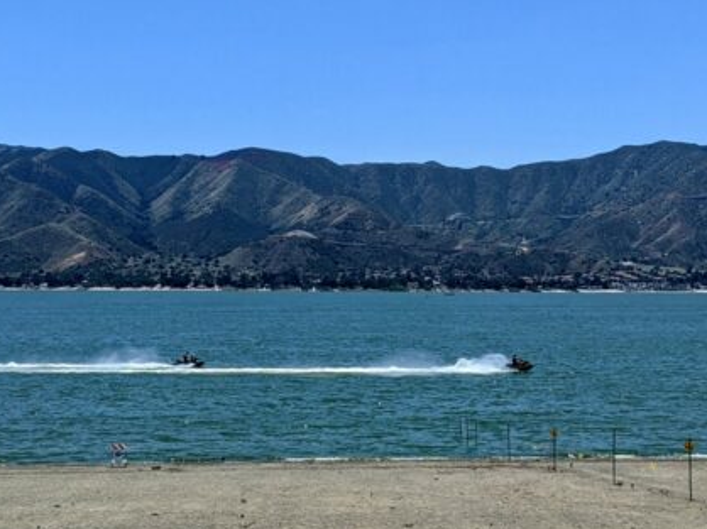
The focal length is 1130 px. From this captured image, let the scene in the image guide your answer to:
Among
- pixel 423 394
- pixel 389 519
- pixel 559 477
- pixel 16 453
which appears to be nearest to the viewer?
pixel 389 519

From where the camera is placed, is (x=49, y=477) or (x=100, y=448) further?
(x=100, y=448)

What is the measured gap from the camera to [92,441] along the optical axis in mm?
56126

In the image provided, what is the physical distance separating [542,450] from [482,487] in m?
14.8

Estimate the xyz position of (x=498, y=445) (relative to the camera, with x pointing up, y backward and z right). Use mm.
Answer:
(-8715, -53894, 6956)

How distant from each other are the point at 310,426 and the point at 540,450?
14.9m

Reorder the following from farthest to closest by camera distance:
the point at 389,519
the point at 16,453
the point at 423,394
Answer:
the point at 423,394 → the point at 16,453 → the point at 389,519

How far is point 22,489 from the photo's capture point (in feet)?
123

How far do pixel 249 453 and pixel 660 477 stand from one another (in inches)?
805

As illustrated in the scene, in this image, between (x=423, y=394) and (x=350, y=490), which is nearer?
(x=350, y=490)

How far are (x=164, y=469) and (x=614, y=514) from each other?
59.7ft

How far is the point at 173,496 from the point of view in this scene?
36.3 m

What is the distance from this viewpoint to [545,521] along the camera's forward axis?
31466mm

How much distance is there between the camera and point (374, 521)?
104ft

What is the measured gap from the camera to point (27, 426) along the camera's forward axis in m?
61.5

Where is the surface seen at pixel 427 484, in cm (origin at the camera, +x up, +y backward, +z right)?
(-752, -3831, 251)

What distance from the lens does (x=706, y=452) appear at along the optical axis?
51.1 meters

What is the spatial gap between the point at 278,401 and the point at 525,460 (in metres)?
31.8

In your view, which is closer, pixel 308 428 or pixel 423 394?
pixel 308 428

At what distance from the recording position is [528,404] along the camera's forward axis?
238 ft

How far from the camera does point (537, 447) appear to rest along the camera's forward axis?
173ft

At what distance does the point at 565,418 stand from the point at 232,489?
31.8 m

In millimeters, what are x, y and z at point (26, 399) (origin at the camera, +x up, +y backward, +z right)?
(-8936, -75258, -21521)
